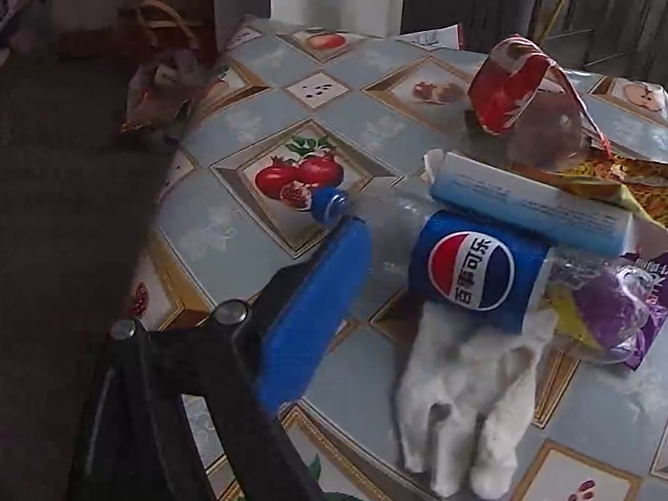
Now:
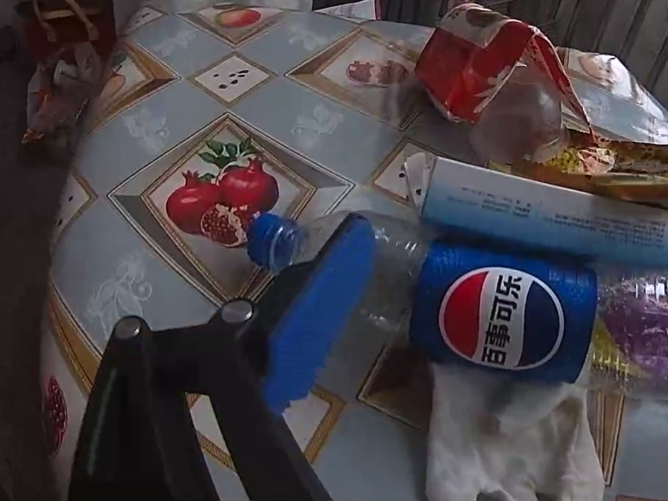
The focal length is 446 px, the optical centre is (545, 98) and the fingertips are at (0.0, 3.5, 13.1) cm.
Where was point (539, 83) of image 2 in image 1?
[561, 106]
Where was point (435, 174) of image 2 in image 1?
[444, 164]
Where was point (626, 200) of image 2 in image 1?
[583, 196]
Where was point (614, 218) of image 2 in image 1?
[573, 209]
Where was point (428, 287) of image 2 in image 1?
[424, 241]
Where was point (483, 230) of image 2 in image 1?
[473, 208]
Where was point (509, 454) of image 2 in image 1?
[467, 379]
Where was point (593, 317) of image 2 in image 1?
[538, 278]
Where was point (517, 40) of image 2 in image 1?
[538, 70]
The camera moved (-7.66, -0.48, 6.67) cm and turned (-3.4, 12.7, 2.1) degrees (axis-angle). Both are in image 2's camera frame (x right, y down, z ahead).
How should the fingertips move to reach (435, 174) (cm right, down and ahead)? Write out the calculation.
In image 1: (444, 164)
Lens distortion: small
Without the rotation = (444, 164) rotated by (3.4, -12.7, -2.1) degrees = (336, 147)
Disparity in x = 336 − 435 = -99 px
Pixels from centre = 336 − 545 = -209 px
Depth = (focal length × move right − pixels from centre × move ahead) / disparity = (446 × (-7.66) − (-209) × 6.67) / (-99) = (-3416.36 − (-1394.03)) / (-99) = -2022.33 / (-99) = 20.4 cm
Right of the camera ≈ -5.2 cm
Down from the camera ≈ 3.6 cm
From the fingertips = (right, down, depth) − fingertips = (-5.2, 3.6, 20.4) − (0.0, 3.5, 13.1) = (-5.2, 0.1, 7.3) cm
Is that point where the fingertips would close? no
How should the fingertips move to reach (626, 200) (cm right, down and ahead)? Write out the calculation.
In image 1: (583, 196)
Lens distortion: small
Without the rotation = (583, 196) rotated by (3.4, -12.7, -2.1) degrees = (487, 169)
Disparity in x = 487 − 626 = -139 px
Pixels from centre = 487 − 545 = -58 px
Depth = (focal length × move right − pixels from centre × move ahead) / disparity = (446 × (-7.66) − (-58) × 6.67) / (-139) = (-3416.36 − (-386.86)) / (-139) = -3029.5 / (-139) = 21.8 cm
Right of the camera ≈ 4.1 cm
Down from the camera ≈ 5.2 cm
From the fingertips = (right, down, depth) − fingertips = (4.1, 5.2, 21.8) − (0.0, 3.5, 13.1) = (4.1, 1.7, 8.7) cm
Is that point where the fingertips would close? no
